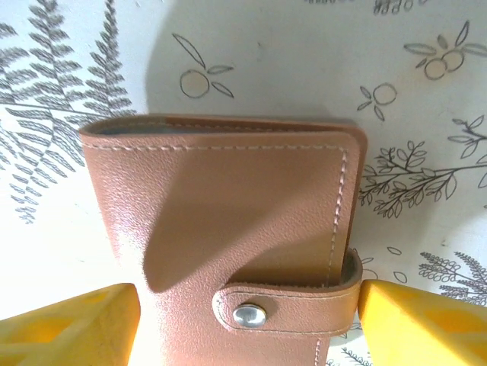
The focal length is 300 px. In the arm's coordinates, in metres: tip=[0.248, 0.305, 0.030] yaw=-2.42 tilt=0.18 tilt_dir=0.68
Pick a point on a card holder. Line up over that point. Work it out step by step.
Card holder: at (227, 211)
Where the gripper would land: (249, 296)
Offset right in the image ≈ -0.005 m
Offset up in the image ≈ 0.032 m
Image right, in the arm's axes = (cos(yaw), sin(yaw)) = (cos(-2.42), sin(-2.42)) = (-0.751, -0.661)
Image up, in the arm's axes = (-sin(yaw), cos(yaw)) = (0.661, -0.751)
Move = offset right × image right + offset up × image up = -0.005 × (-0.751, -0.661) + 0.032 × (0.661, -0.751) = (0.025, -0.021) m
Goal = tip + move = (0.248, 0.305) + (0.025, -0.021) = (0.273, 0.284) m
Length of the move = √(0.025² + (-0.021)²) = 0.033 m
Lined up to begin with (within 0.02 m)? 0.033 ≥ 0.02, so no
